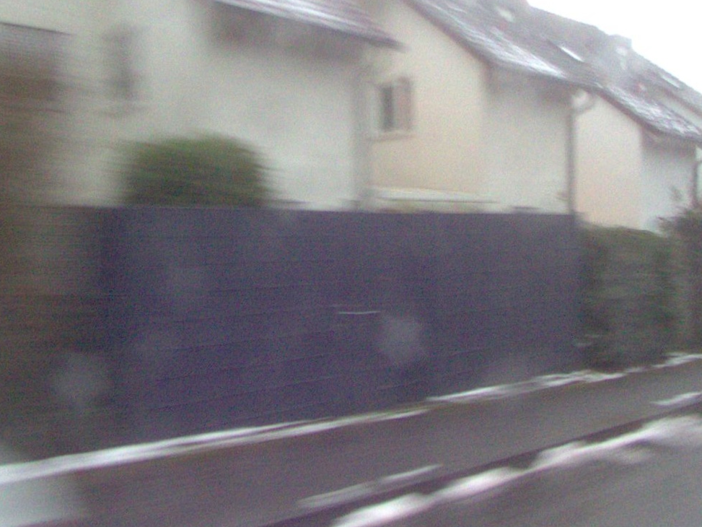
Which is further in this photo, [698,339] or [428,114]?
[428,114]

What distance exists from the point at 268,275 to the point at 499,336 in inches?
128

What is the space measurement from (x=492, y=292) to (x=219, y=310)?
348 centimetres

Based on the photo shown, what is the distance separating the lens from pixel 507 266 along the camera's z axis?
26.2 ft

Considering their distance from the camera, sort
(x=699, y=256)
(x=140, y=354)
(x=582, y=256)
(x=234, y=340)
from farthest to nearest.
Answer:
(x=699, y=256), (x=582, y=256), (x=234, y=340), (x=140, y=354)

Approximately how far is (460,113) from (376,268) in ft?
28.1

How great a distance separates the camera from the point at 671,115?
63.9 feet

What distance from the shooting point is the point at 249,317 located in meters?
5.62

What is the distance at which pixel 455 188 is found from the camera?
1456 cm

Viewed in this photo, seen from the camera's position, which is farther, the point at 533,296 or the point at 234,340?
the point at 533,296

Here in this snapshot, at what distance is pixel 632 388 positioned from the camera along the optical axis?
8293mm

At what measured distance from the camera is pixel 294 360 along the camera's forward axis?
5.97 metres

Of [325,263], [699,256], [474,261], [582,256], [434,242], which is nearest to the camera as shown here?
[325,263]

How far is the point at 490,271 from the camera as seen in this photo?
7.95 metres

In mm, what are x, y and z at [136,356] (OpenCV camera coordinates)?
(-1501, 624, 4938)

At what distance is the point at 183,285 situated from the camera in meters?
5.21

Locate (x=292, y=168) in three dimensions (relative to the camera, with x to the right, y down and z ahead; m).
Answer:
(-0.90, -1.41, 10.96)

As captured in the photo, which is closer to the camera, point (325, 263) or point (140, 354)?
point (140, 354)

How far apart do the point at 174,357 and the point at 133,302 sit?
518 mm

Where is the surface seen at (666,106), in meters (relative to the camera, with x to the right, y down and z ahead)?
(8.61, -4.14, 20.11)

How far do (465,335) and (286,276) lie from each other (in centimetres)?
247

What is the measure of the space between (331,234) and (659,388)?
178 inches

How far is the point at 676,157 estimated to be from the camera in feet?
63.7
